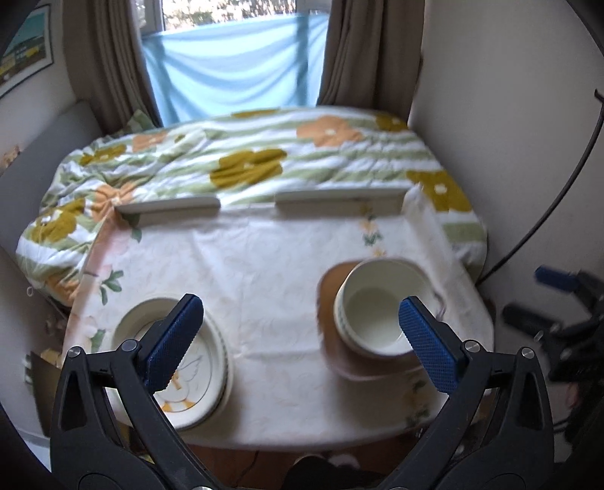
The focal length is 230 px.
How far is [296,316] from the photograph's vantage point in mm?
309

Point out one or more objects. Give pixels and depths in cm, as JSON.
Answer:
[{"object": "pale tablecloth", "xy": [264, 271], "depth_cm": 35.8}]

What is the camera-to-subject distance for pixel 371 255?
0.377 metres

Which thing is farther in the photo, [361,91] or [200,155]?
[361,91]

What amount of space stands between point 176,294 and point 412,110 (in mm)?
1466

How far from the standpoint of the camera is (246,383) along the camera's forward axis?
24.1 centimetres

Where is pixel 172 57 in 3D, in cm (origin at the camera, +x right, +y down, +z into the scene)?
(-76.3, -103.1, 91.2)

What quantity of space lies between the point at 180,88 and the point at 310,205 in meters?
1.302

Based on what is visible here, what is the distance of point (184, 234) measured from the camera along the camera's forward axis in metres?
0.403

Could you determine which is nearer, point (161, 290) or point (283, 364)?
point (283, 364)

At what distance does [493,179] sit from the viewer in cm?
62.8

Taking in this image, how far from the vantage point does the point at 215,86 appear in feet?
3.717

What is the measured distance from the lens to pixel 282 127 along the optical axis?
106.5cm

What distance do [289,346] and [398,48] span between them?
1.382 metres

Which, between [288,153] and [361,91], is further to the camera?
[361,91]

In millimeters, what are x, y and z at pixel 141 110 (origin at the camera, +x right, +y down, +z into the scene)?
(-1041, -793, 1083)

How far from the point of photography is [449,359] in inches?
2.42

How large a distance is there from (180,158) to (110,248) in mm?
680
